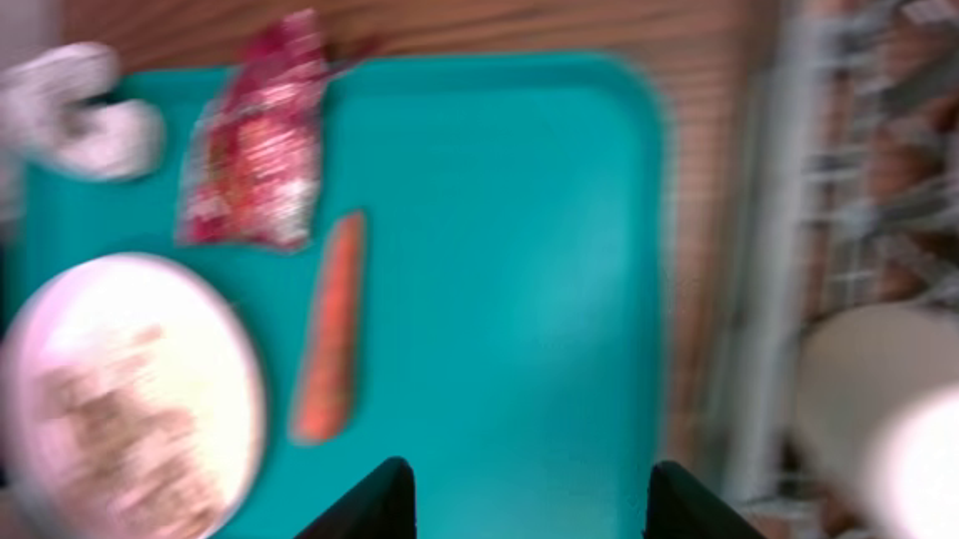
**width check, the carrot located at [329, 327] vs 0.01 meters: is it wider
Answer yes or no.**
yes

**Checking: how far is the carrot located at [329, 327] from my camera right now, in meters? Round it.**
I'd estimate 0.30 meters.

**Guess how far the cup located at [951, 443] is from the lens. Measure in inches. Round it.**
The depth is 6 inches.

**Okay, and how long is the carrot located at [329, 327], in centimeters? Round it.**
around 13 centimeters

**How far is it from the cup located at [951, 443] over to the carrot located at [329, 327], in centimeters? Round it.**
They're about 27 centimeters apart.

